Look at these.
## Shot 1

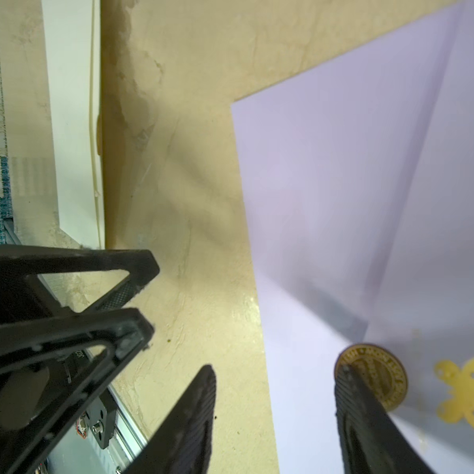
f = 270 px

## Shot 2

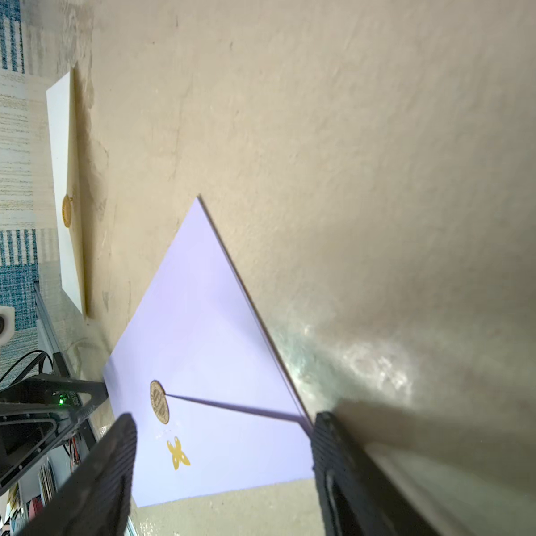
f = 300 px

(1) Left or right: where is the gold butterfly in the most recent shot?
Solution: Left
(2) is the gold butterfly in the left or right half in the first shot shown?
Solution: Right
